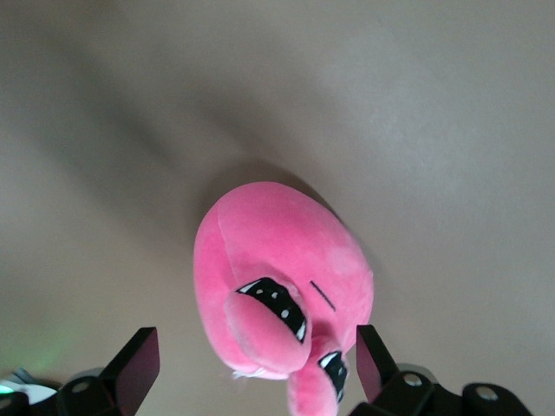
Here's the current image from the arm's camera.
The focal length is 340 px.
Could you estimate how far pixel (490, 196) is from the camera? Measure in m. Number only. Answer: 0.325
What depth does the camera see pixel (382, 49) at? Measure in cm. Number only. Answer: 29.8
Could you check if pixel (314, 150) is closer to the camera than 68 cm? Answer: yes
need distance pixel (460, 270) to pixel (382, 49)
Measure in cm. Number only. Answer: 23.7
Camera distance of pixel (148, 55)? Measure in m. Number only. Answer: 0.328
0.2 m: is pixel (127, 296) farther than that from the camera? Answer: yes
